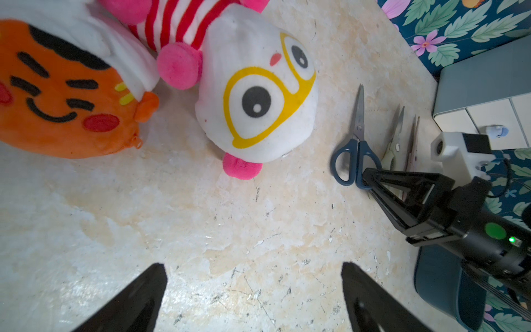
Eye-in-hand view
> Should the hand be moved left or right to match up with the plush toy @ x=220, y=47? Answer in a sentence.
Relative to the end effector, the plush toy @ x=220, y=47 falls on the left.
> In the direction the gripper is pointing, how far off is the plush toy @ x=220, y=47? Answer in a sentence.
Along where the gripper points, the separation between its tips and the plush toy @ x=220, y=47 is 92 mm.
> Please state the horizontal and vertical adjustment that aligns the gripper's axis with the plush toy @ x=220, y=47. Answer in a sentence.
The sideways and vertical offset from the gripper's axis to the plush toy @ x=220, y=47 is 26 mm to the left and 100 mm up.
